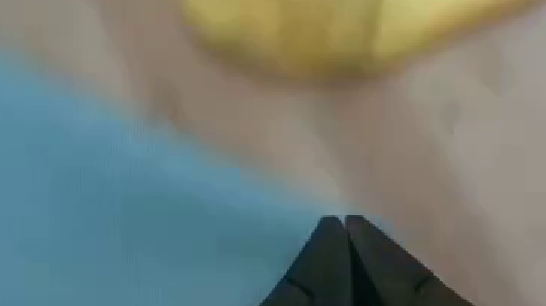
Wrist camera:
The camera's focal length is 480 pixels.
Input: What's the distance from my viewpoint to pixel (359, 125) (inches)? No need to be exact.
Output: The depth is 6 in.
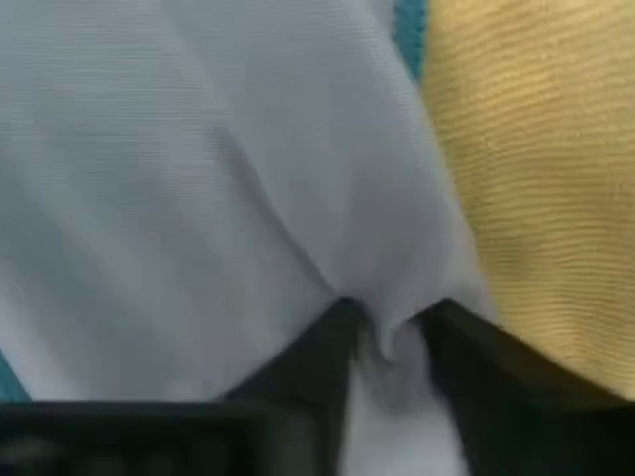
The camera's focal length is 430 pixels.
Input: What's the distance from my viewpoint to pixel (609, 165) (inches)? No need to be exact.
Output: The depth is 4 in.
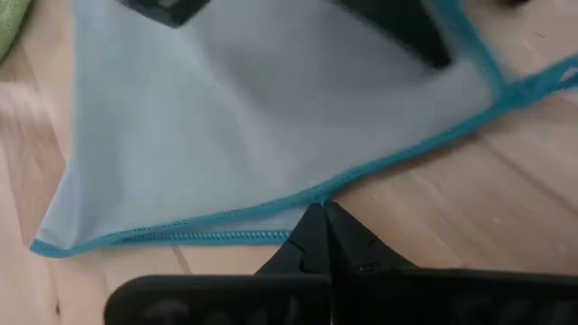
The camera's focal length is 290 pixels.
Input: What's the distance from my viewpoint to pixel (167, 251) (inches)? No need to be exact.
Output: The depth is 5 in.
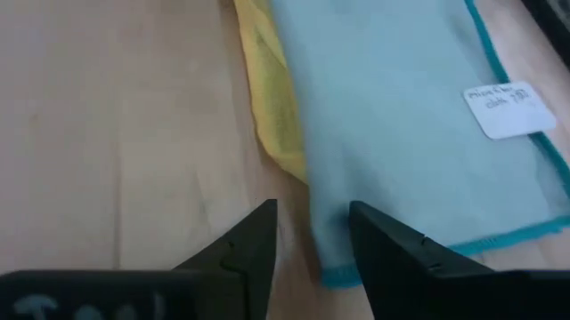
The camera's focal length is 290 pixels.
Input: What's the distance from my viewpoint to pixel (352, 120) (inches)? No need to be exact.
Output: The depth is 5 in.
